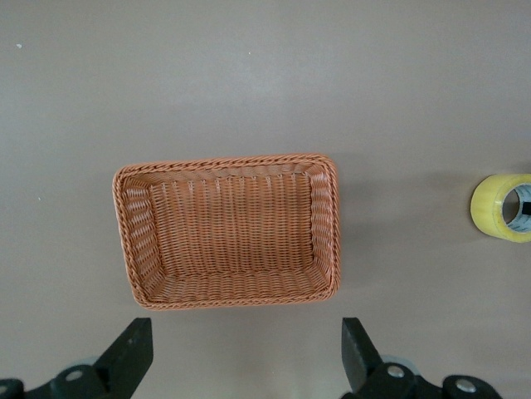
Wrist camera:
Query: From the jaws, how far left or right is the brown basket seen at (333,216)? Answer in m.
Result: 0.110 m to the right
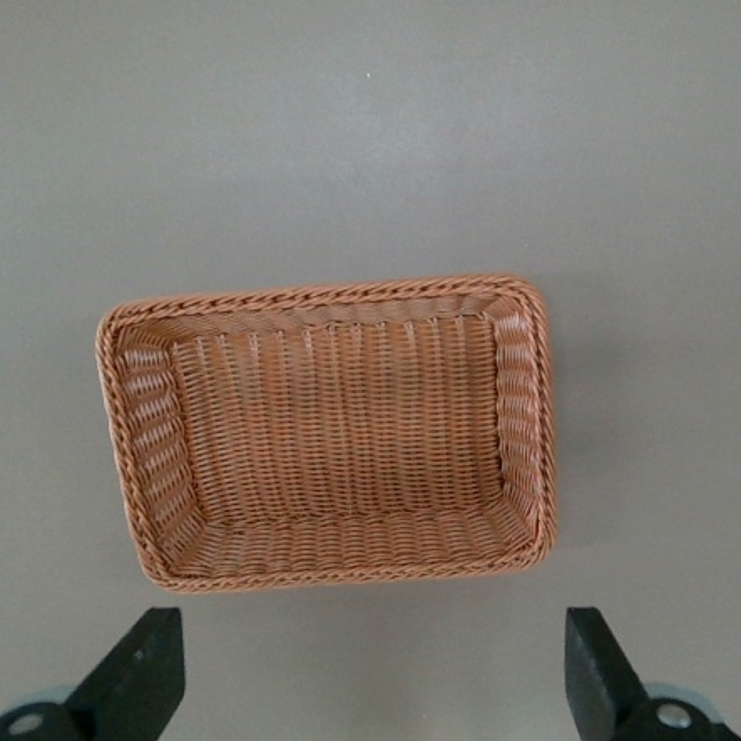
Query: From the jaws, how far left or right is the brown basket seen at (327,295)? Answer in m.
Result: 0.057 m to the left
